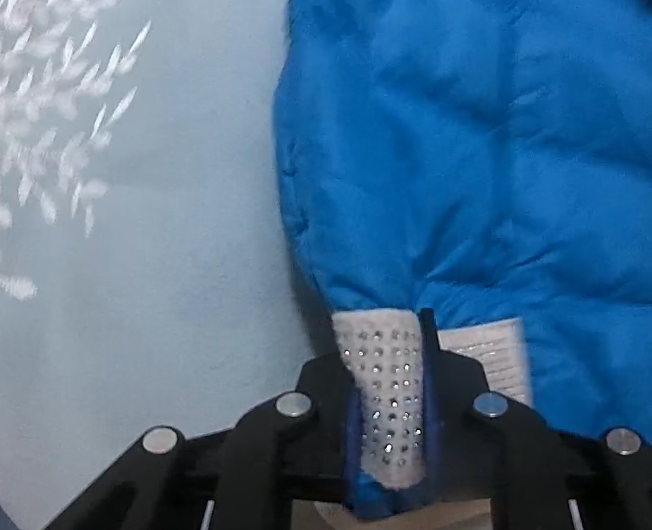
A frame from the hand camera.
Q: I want to know how far the bed seen at (143, 214) is from the camera. I need it in centimetres. Tell me briefly.
A: 14.6 cm from the camera.
Q: Looking at this photo, what's the depth of the blue puffer jacket seen at (531, 108) (centimetres)? Answer in a sentence.
A: The blue puffer jacket seen at (531, 108) sits about 15.3 cm away.
Q: What's the z-distance of point (427, 1) from the camera (centimetres)? Answer in a sentence.
A: The camera is 14.3 cm from point (427, 1).
Q: Tell me the distance from the viewpoint to point (158, 165). I need it in centimetres. Tell me briefly.
A: Maybe 15.0 cm.
Q: Depth reading at point (481, 322) (centimetres)? Answer in a sentence.
A: It's roughly 13.9 cm from the lens.
Q: how far away is point (263, 430) from the bed seen at (143, 214)
I need it in centimetres. Tell me briefly.
A: Estimated: 10.3 cm.
Q: Estimate how far the blue puffer jacket seen at (531, 108) lies from point (54, 352) in the physical scene. I need it in centimetres. Tell me briefly.
A: Close to 20.6 cm.
